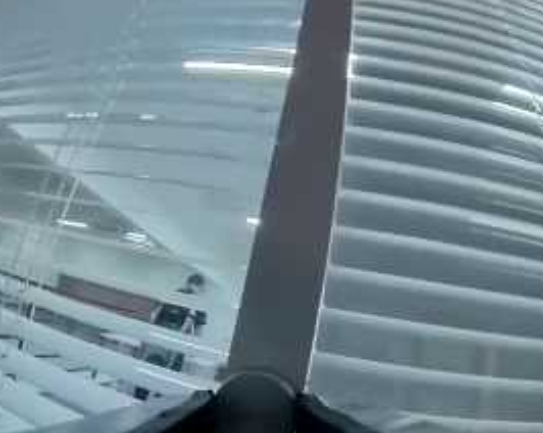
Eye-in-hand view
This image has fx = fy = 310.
the knob @ (252, 411) camera range - 4 in
depth of pixel (341, 427) - 3 in
deeper object, pixel (425, 115) vs pixel (419, 297) - pixel (425, 115)
sensor-to-pixel (454, 307) distance - 5 in
d(pixel (254, 319), pixel (372, 17)) - 9 in
distance camera to pixel (374, 111) - 7 in
distance from the knob @ (252, 411) to pixel (454, 307) - 4 in
